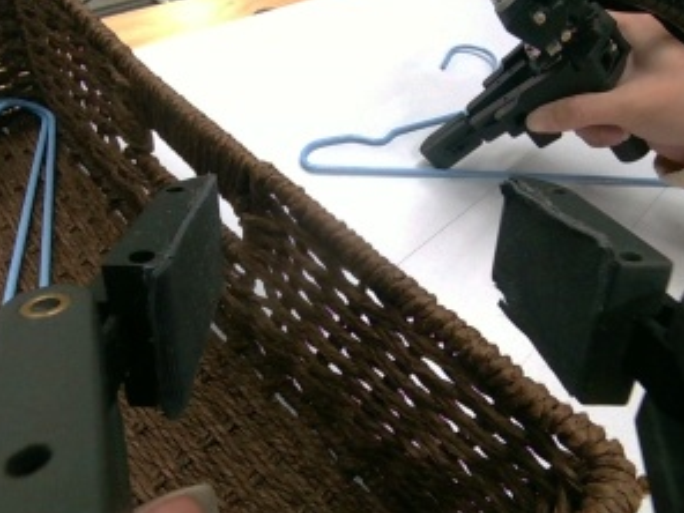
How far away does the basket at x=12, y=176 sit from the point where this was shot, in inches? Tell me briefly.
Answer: From the lens, the basket at x=12, y=176 is about 11.8in away.
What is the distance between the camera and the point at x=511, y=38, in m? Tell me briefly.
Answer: In camera coordinates, the point at x=511, y=38 has a depth of 0.553m.
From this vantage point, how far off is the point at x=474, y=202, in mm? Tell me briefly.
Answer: The point at x=474, y=202 appears at a camera distance of 367mm.
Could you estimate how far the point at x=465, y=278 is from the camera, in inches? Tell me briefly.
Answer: Seen from the camera, the point at x=465, y=278 lies at a depth of 12.5in.
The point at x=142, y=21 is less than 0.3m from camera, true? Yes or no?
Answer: No.
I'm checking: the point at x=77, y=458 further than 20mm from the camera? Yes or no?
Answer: Yes.
